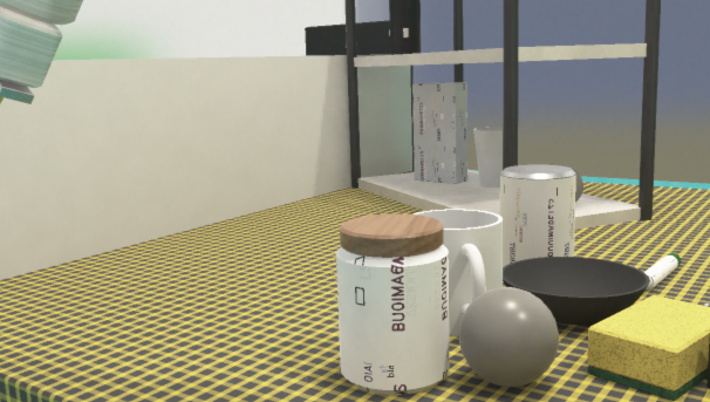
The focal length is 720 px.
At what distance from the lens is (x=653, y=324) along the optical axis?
0.51 meters

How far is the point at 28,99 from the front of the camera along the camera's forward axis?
396 millimetres

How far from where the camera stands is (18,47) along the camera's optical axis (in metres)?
0.39

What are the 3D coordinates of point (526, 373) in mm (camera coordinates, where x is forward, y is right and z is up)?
(471, 111, -112)

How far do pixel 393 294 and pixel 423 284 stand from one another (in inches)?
0.84

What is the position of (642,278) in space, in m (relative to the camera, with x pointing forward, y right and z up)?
(0.622, 0.246, -0.066)

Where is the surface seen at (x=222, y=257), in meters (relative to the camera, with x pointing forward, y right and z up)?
(0.866, -0.159, -0.067)

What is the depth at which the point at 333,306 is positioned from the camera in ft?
2.21

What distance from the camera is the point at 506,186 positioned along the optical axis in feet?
2.37

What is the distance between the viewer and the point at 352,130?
130.4 cm

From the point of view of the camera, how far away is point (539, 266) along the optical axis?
684mm

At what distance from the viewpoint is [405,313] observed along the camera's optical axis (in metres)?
0.47

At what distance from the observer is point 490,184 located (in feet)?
3.87
